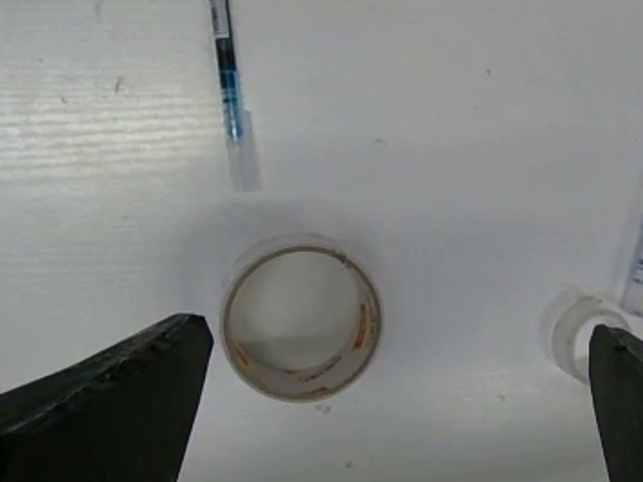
Can you tell me the distance from the gripper's fingers to the beige tape roll at [334, 371]? No need to be exact. Say it as you would aloud.
=> twenty-five centimetres
